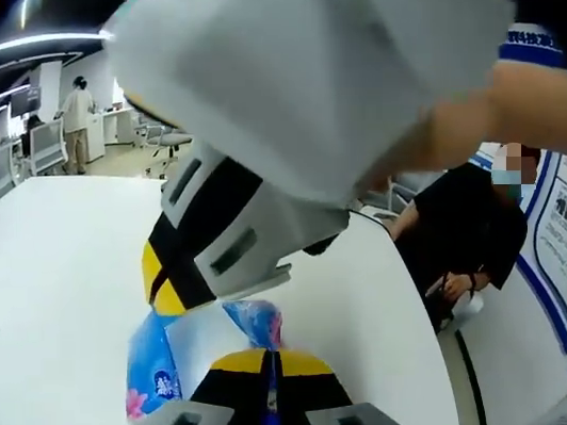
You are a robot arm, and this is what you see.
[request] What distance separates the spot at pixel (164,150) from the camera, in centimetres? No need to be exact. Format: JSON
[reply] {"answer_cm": 279}
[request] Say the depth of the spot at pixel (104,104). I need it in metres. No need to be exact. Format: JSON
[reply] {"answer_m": 2.76}
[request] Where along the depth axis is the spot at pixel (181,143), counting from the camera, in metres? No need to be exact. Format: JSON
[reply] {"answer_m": 2.25}
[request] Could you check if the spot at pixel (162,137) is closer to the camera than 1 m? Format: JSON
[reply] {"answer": false}
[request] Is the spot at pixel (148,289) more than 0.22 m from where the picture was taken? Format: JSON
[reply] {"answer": false}
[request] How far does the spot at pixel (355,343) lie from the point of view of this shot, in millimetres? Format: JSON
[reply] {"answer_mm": 198}
